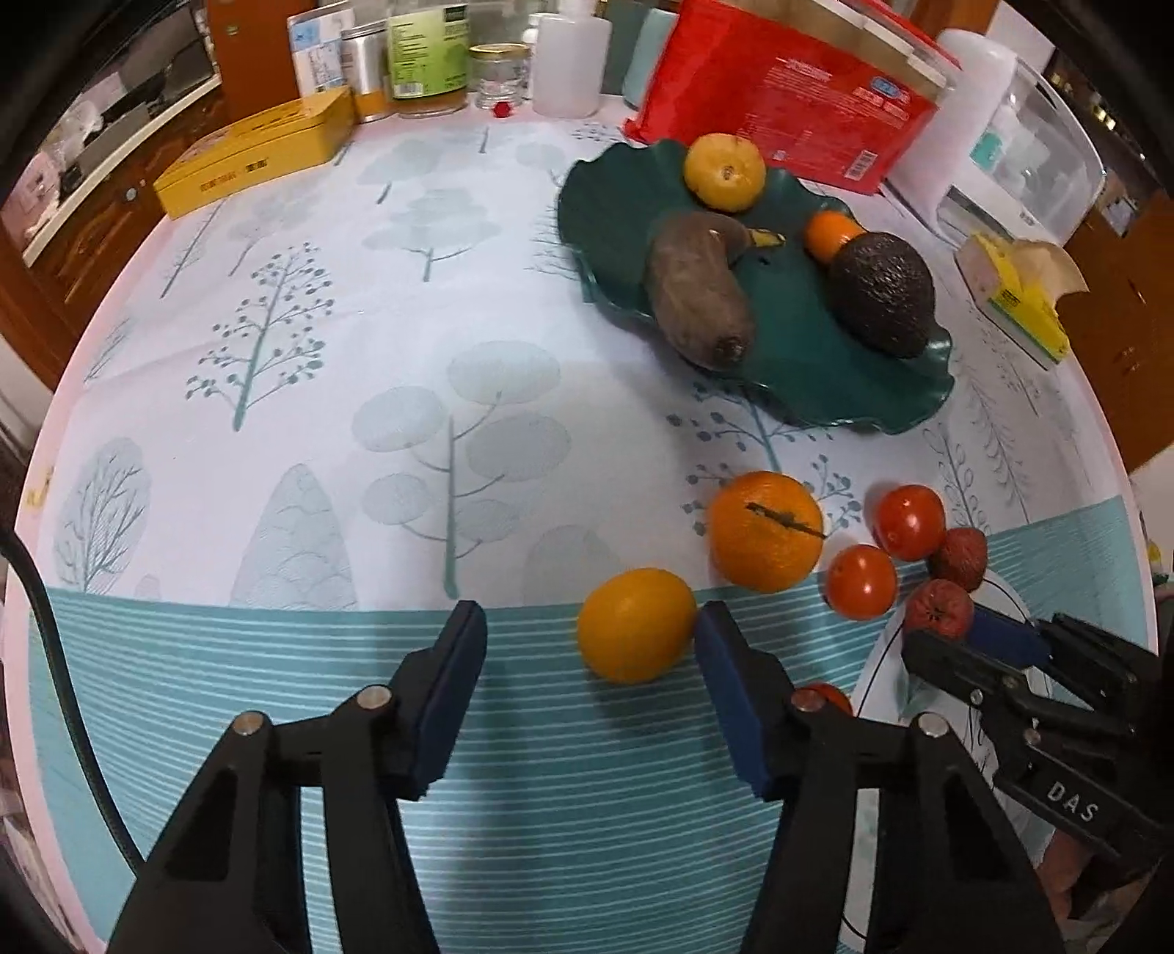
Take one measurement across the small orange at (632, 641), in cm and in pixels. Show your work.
Physical span ≈ 3.3 cm
Edge pixels: (626, 685), (644, 568)
Span in the image = √((644 - 626)² + (685 - 568)²) = 118 px
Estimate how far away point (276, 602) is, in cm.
12.6
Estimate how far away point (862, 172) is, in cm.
28.8
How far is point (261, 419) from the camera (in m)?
0.15
